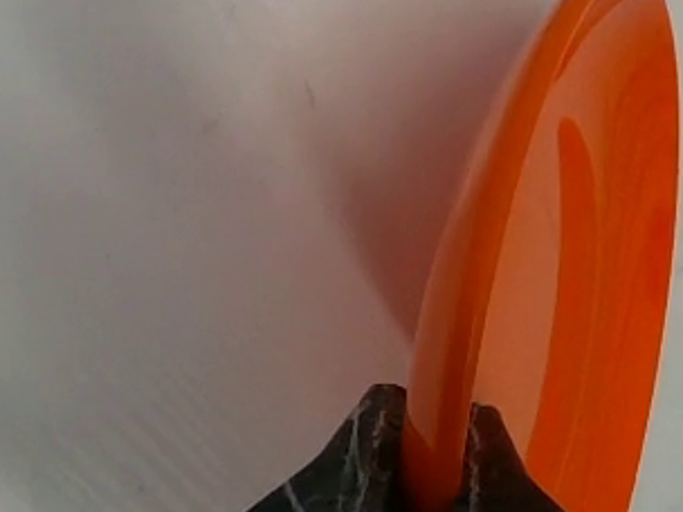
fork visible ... 0.
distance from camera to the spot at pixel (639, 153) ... 20.1 centimeters.
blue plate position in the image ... Not found.
